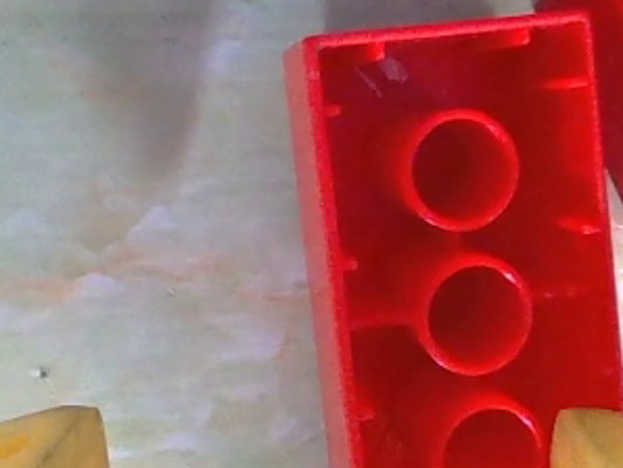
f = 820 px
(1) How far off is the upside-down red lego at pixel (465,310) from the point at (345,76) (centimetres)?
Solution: 3.0 cm
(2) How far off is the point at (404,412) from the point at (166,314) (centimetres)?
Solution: 3.3 cm
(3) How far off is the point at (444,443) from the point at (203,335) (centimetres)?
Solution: 3.4 cm
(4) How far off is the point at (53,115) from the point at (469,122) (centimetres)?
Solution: 5.1 cm
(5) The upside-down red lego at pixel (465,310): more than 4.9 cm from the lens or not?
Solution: yep
